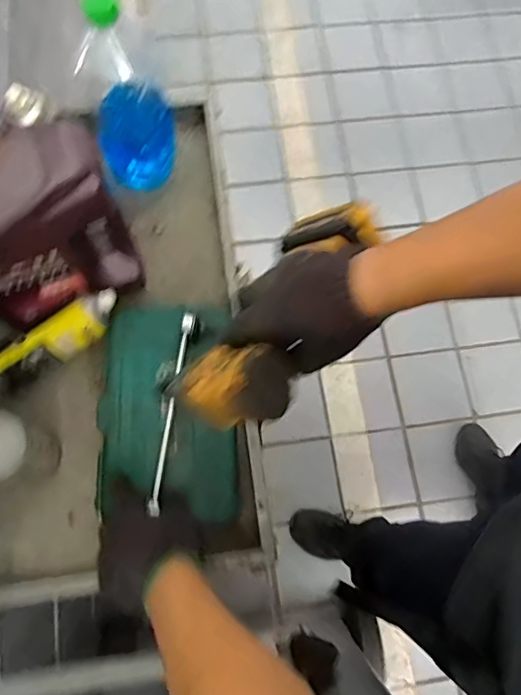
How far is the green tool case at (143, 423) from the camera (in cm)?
64.6
